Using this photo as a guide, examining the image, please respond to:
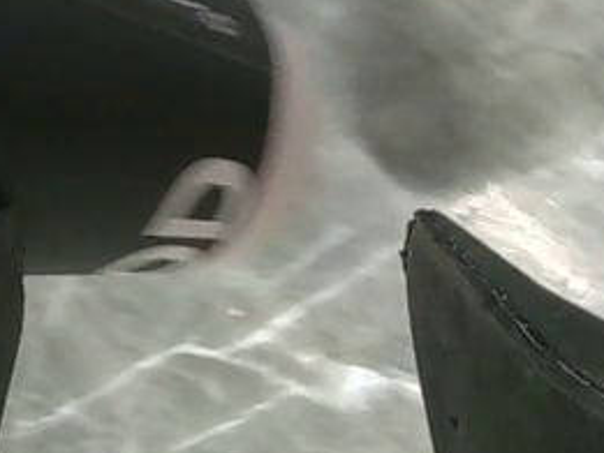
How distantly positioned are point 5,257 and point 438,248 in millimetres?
63

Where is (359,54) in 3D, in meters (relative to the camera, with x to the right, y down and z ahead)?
(0.017, -0.050, 0.259)

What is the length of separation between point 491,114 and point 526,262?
39 mm

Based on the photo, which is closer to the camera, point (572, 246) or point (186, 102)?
point (186, 102)

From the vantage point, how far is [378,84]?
0.257 meters

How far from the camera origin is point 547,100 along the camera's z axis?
23.2 cm

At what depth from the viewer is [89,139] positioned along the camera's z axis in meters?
0.149

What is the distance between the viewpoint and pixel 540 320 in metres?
0.099

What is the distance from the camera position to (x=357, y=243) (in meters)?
0.269

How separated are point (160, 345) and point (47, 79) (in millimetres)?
190

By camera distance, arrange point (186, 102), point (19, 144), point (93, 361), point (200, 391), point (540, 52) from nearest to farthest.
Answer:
point (19, 144) → point (186, 102) → point (540, 52) → point (200, 391) → point (93, 361)

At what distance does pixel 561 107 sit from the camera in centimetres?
23.0

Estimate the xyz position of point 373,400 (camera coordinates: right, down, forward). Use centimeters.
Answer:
(2.0, 5.0, 27.4)

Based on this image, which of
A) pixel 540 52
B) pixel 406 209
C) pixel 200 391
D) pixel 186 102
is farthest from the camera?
pixel 200 391

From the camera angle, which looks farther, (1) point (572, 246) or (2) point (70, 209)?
(1) point (572, 246)

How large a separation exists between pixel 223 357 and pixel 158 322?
0.029 metres

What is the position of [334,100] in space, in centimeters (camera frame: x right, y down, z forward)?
(0.9, -3.7, 26.6)

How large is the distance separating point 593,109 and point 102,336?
194mm

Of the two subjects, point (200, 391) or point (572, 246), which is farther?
point (200, 391)

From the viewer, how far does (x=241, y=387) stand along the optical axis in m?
0.302

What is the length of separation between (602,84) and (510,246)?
0.048m

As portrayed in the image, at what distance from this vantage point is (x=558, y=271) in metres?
0.237

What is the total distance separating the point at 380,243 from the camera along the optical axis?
0.265 meters
